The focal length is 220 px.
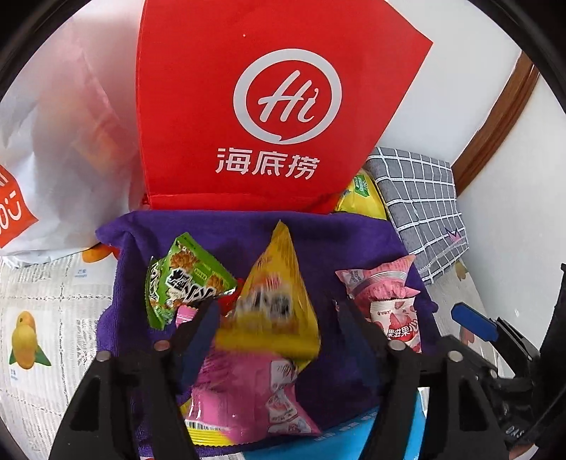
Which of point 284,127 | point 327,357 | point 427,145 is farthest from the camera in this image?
point 427,145

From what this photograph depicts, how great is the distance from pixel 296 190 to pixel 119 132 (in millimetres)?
197

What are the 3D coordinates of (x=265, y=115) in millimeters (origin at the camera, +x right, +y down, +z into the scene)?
(-10, -98, 143)

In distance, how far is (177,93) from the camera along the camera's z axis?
0.353 feet

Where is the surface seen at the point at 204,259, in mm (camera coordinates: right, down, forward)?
(-53, 10, 148)

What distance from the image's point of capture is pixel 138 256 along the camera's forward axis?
0.169 metres

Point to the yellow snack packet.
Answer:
(276, 301)

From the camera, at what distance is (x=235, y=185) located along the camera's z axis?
0.653 feet

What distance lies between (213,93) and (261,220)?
0.446 feet

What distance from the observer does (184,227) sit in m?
0.199

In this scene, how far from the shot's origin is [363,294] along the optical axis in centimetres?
20.4

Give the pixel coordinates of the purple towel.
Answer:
(219, 230)

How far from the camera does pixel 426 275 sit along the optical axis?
260mm

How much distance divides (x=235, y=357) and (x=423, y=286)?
0.811 feet

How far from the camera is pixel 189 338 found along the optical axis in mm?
78

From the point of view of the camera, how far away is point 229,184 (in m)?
0.196

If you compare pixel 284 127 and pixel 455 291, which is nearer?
pixel 284 127

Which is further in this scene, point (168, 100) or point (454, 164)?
point (454, 164)

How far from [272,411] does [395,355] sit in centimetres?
7.8
